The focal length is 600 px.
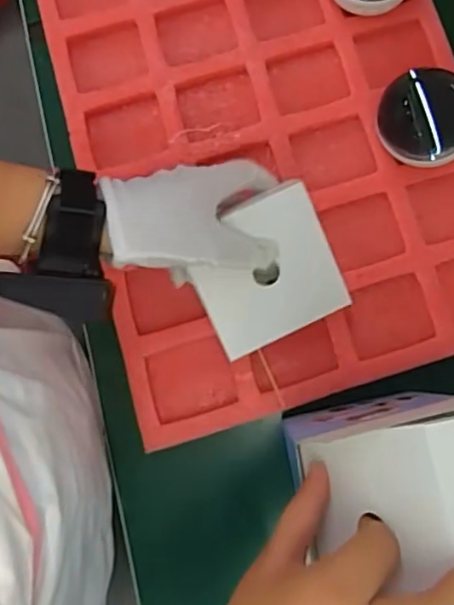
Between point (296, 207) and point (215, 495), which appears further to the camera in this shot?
point (215, 495)

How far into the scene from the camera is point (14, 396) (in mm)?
380

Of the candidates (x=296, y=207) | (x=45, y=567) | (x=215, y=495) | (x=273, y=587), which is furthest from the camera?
(x=215, y=495)

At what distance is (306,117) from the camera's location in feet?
1.586

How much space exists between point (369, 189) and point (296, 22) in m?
0.160

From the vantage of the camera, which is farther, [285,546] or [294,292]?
[294,292]

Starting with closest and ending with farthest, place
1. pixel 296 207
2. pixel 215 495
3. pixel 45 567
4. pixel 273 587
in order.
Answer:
pixel 273 587
pixel 45 567
pixel 296 207
pixel 215 495

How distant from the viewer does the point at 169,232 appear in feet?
1.279

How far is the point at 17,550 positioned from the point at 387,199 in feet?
1.129

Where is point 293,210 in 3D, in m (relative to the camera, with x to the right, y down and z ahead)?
(0.048, -0.067, 0.422)

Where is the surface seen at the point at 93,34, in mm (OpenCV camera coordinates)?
(-117, -235, 502)

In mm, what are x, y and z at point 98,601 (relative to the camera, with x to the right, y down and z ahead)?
(-81, 189, 443)

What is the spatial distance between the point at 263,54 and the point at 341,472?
33.4 cm

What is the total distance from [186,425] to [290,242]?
16.2 centimetres

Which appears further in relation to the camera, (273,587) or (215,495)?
(215,495)

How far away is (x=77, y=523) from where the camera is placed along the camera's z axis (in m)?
0.391

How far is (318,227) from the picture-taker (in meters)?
0.428

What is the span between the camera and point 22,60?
129.3cm

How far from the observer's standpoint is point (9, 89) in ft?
4.455

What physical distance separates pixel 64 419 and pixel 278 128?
27.1cm

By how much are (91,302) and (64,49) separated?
9.95 inches

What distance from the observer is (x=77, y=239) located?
14.94 inches

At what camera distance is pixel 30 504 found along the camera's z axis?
0.350 meters
